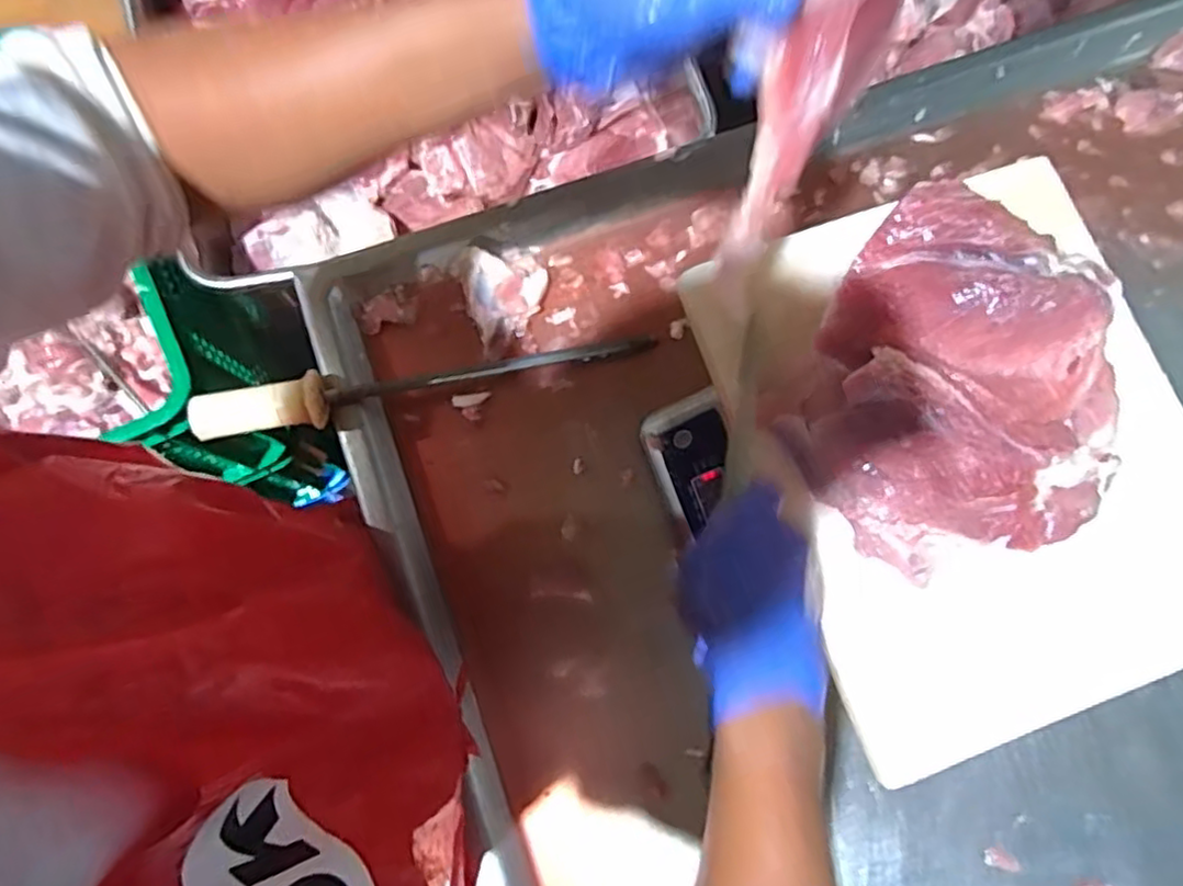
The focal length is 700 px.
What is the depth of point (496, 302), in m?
0.634
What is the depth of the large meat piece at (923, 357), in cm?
43.2
